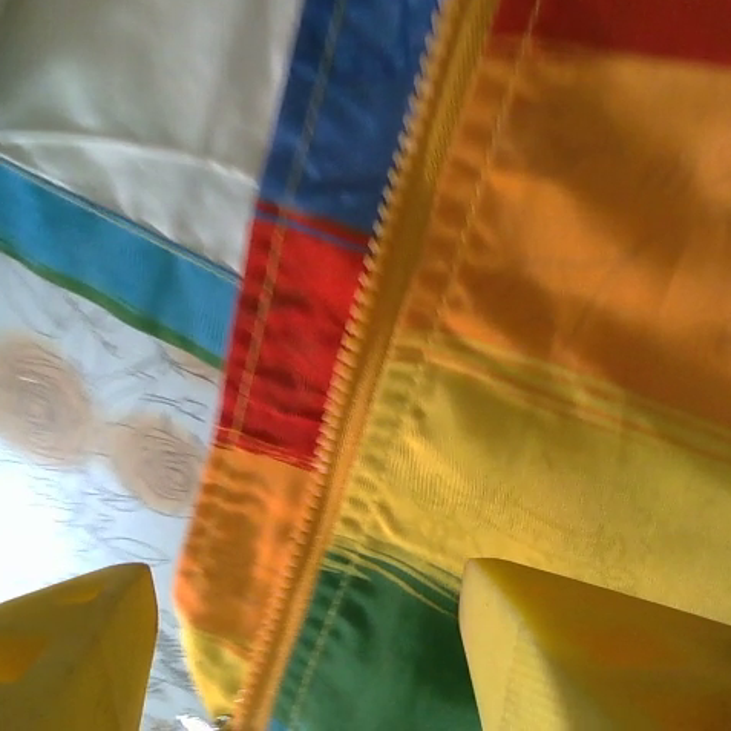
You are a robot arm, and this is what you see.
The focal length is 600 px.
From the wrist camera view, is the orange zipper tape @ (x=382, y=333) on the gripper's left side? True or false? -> false
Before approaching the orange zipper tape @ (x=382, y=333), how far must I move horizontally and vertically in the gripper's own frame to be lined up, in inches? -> 0.6 inches to the right, 1.0 inches up
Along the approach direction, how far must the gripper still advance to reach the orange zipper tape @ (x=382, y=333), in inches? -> ~1.8 inches
